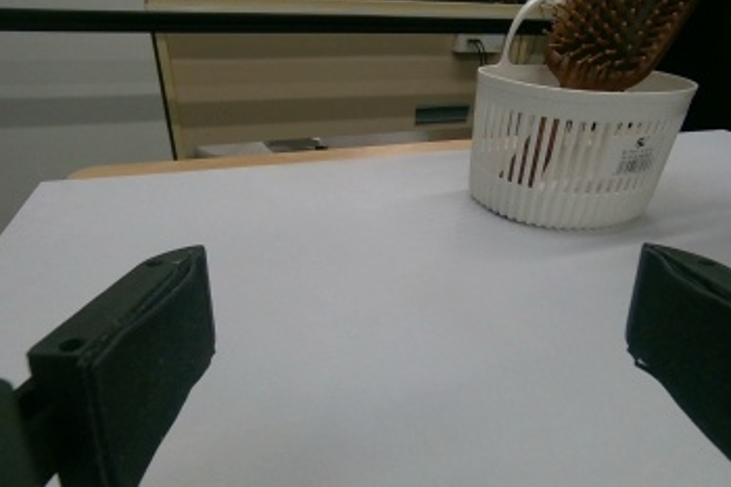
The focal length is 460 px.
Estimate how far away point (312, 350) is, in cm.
21.9
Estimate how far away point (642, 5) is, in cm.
31.0
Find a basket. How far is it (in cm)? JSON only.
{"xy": [571, 147], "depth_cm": 30.2}
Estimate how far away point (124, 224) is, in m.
0.32
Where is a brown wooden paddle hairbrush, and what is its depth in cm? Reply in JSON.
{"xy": [617, 26], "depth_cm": 31.9}
